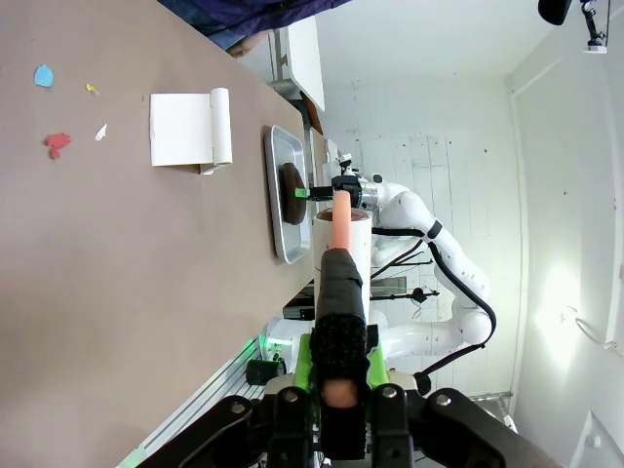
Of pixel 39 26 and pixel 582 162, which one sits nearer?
pixel 39 26

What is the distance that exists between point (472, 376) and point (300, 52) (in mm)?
3885

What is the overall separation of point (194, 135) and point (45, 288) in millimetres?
283

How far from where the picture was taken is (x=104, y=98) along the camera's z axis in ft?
1.111

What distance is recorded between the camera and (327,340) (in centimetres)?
11.9

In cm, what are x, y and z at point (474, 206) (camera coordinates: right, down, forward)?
(171.0, -34.9, 345.9)

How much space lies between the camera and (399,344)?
0.989m

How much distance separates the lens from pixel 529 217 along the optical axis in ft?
10.402

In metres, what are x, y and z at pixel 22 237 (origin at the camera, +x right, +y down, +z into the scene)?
(-0.254, -0.002, 0.238)

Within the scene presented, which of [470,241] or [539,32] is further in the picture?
[470,241]

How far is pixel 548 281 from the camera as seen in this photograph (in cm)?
278.5

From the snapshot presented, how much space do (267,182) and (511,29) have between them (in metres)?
2.702

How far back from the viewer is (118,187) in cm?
36.9

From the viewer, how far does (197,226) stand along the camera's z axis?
0.540 m

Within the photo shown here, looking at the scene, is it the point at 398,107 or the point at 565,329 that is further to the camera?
the point at 398,107

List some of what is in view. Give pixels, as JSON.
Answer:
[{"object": "white roller", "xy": [360, 242]}]

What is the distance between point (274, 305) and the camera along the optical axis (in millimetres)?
847

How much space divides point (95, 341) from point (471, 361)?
13.607 feet
